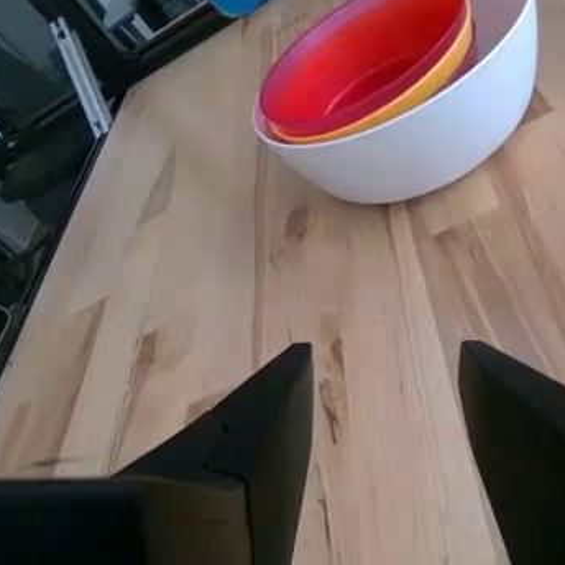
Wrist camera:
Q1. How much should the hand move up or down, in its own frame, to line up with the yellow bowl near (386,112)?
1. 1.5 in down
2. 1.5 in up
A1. 2. 1.5 in up

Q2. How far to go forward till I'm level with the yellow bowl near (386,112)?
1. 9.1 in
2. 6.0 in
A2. 2. 6.0 in

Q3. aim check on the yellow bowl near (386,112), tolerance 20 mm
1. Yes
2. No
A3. 2. No

